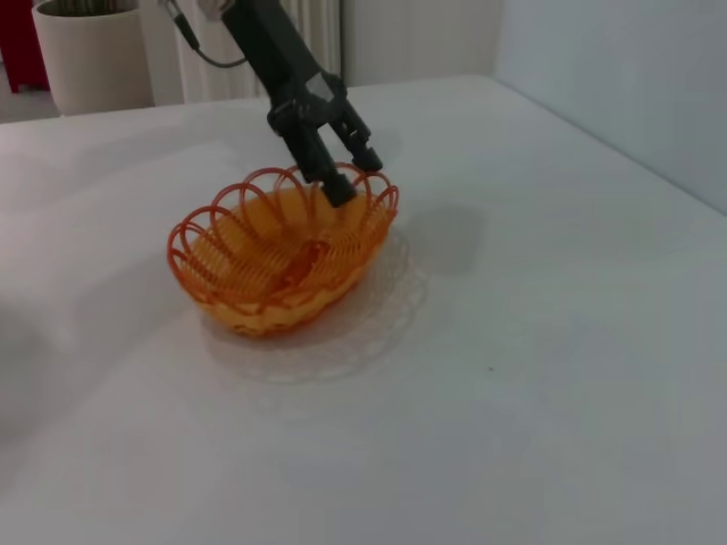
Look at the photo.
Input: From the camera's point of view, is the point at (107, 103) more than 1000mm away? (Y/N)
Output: Y
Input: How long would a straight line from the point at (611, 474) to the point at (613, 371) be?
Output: 74mm
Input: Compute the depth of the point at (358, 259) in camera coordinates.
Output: 412mm
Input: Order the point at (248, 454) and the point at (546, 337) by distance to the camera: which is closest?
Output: The point at (248, 454)
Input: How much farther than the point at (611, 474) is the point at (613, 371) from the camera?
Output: 59mm
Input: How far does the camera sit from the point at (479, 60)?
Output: 1116mm
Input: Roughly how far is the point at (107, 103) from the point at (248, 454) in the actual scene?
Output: 1691mm
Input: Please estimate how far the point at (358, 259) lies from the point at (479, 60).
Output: 801mm
